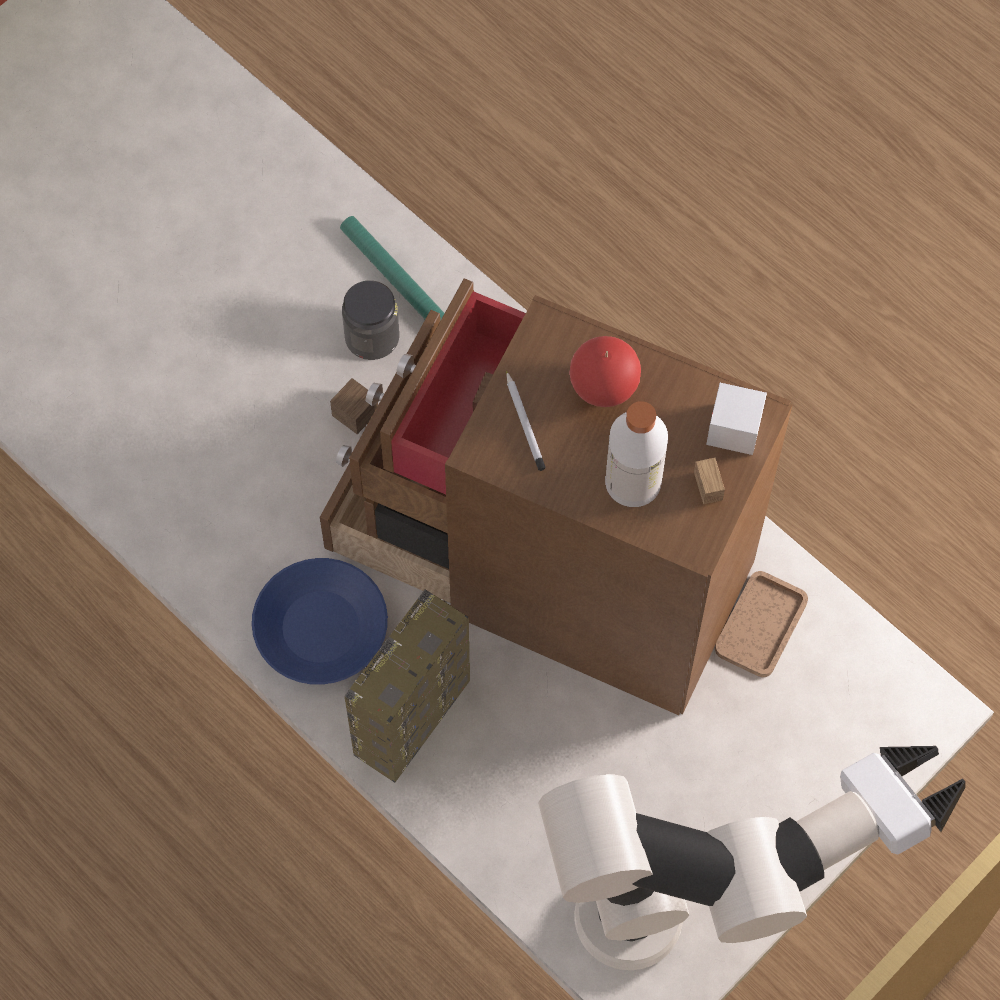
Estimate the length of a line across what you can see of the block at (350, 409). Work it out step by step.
Real size ~ 5.3 cm
Endpoints: (341, 422), (366, 389)
Apparent size = sqrt((366 - 341)**2 + (422 - 389)**2) = 41 px
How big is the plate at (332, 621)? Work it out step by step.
Real size ~ 16.4 cm
Endpoints: (252, 621), (387, 621)
Apparent size = 387 - 252 = 135 px
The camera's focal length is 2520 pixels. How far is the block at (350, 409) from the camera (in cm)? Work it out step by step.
Depth = focal length * real size / apparent size = 2520 * 5.3 / 41 = 325.8 cm
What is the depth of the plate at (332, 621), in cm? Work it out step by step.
Depth = focal length * real size / apparent size = 2520 * 16.4 / 135 = 306.1 cm
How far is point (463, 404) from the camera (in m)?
2.840
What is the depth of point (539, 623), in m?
2.979
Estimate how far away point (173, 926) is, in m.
3.695
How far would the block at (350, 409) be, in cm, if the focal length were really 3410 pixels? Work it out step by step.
Depth = focal length * real size / apparent size = 3410 * 5.3 / 41 = 440.8 cm
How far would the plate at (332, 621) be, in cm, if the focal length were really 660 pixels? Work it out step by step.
Depth = focal length * real size / apparent size = 660 * 16.4 / 135 = 80.2 cm
